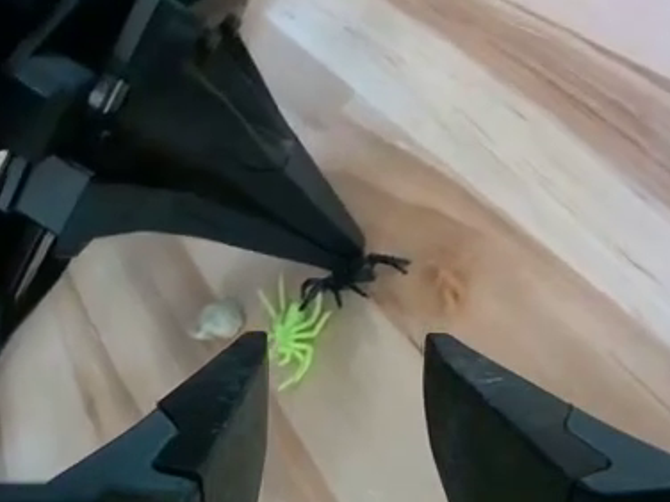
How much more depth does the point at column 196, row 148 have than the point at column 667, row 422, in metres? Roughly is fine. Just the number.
0.03
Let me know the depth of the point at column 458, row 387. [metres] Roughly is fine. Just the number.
0.09
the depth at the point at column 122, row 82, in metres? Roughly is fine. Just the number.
0.13
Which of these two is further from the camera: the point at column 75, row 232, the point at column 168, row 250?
point at column 168, row 250
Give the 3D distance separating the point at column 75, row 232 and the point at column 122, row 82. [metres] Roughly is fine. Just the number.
0.04
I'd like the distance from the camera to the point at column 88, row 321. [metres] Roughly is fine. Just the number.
0.27
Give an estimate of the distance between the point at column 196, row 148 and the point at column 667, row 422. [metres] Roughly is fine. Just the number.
0.12
